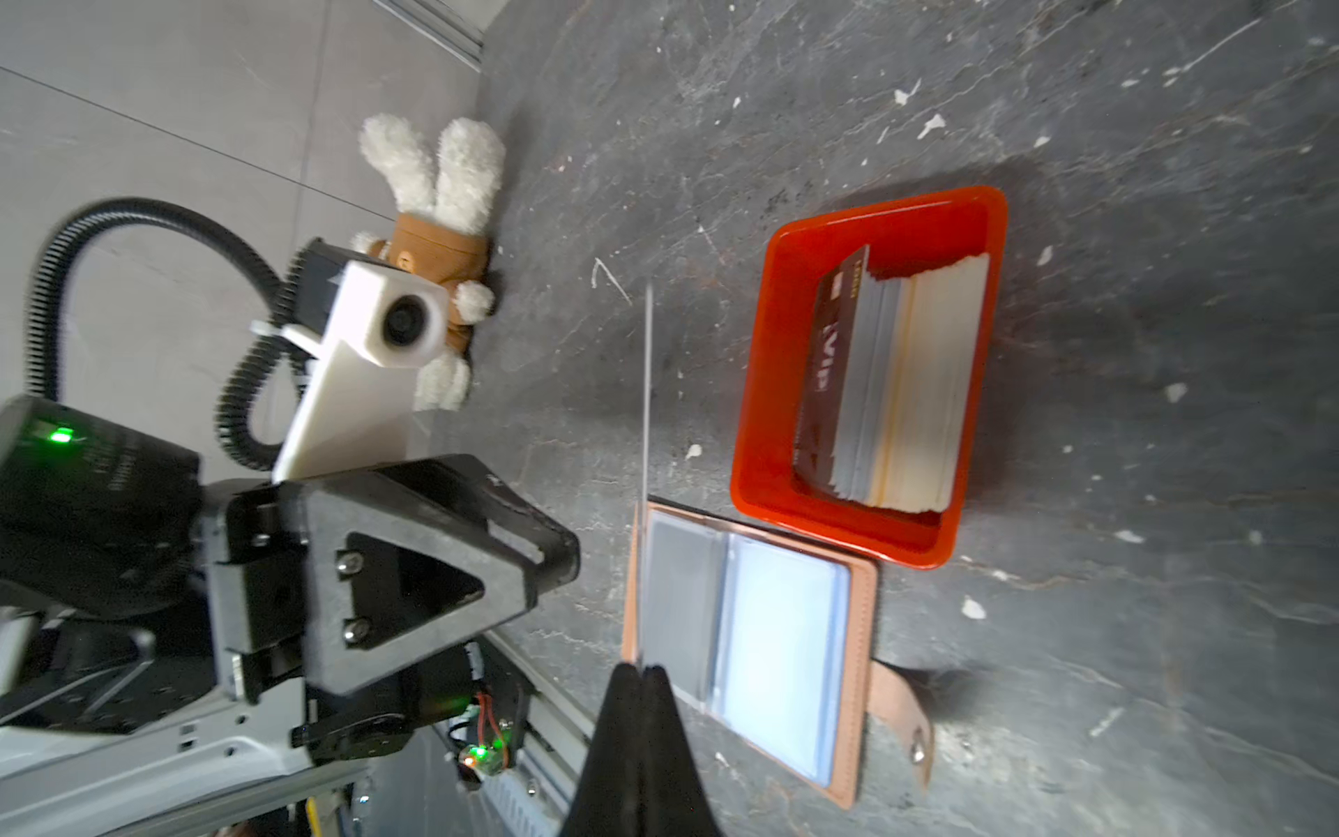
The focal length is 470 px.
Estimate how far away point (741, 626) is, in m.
0.255
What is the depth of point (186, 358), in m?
0.544
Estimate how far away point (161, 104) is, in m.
0.526
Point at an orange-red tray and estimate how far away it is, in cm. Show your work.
Pixel: (918, 234)
Edges: (838, 544), (893, 202)
Size in the image = sqrt((893 - 838)^2 + (544 - 202)^2) = 346 px
Real size ≈ 13.2 cm
Distance from the camera = focal length * real size / size in the image = 470 * 13.2 / 346 = 17.9 cm
